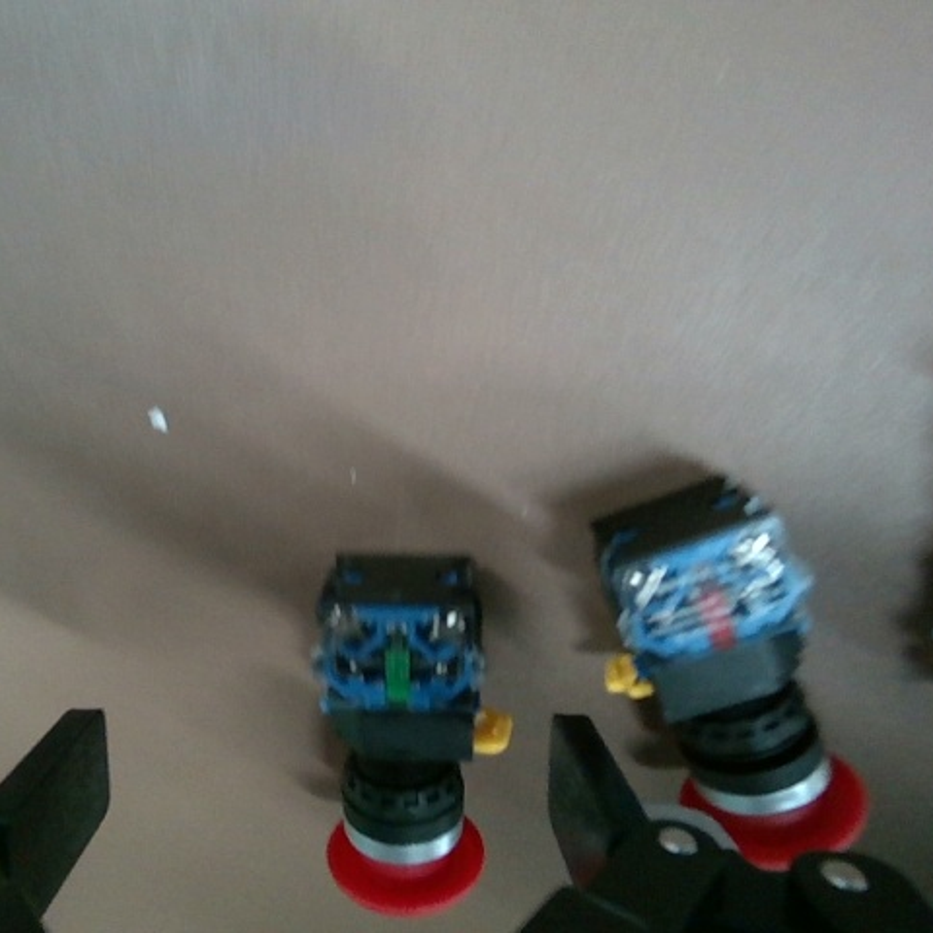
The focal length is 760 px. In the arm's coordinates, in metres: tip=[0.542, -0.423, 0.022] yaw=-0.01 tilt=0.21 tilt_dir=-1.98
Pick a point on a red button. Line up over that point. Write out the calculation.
Red button: at (405, 751)
Spot straight below the gripper: (332, 750)
Offset right in the image ≈ 0.016 m
Offset up in the image ≈ 0.002 m
Image right, in the arm's axes = (cos(yaw), sin(yaw)) = (cos(-0.01), sin(-0.01)) = (1.000, -0.010)
Image up, in the arm's axes = (-sin(yaw), cos(yaw)) = (0.010, 1.000)
Move = offset right * image right + offset up * image up = 0.016 * (1.000, -0.010) + 0.002 * (0.010, 1.000) = (0.016, 0.002) m
Target = tip + move = (0.542, -0.423) + (0.016, 0.002) = (0.558, -0.421) m
Length of the move = sqrt(0.016^2 + 0.002^2) = 0.016 m
Lined up before moving (within 0.02 m)? 0.016 < 0.02, so yes
